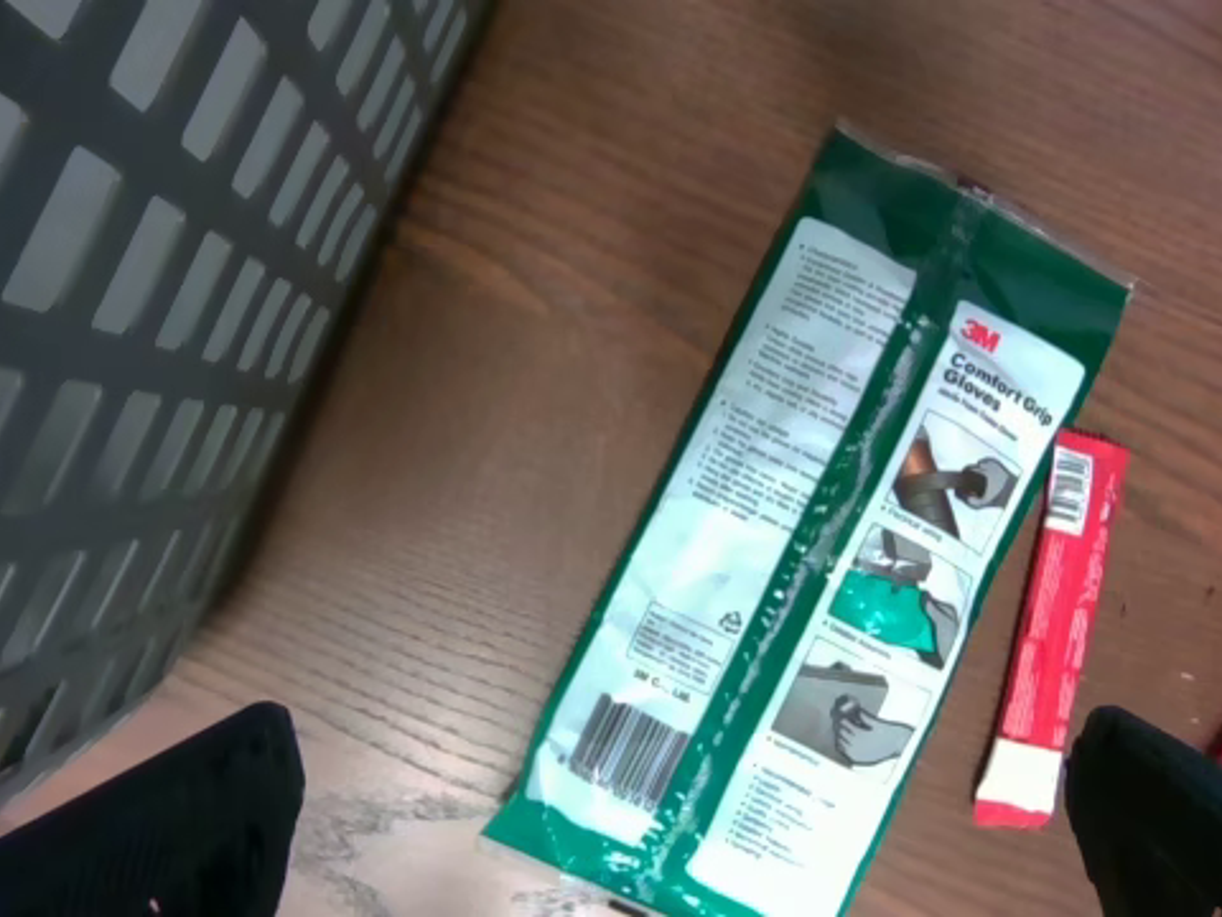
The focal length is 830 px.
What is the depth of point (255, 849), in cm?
8.9
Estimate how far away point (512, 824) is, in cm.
30.0
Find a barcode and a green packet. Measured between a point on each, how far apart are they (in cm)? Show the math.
Barcode: at (630, 747), depth ≈ 30.2 cm
Green packet: at (737, 717), depth ≈ 30.5 cm
Difference across the image ≈ 4.1 cm
Depth difference = 30.5 - 30.2 = 0.3 cm
Straight-line distance = sqrt(difference across the image^2 + depth difference^2) = sqrt(4.1^2 + 0.3^2) = 4.1 cm
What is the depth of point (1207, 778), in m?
0.075
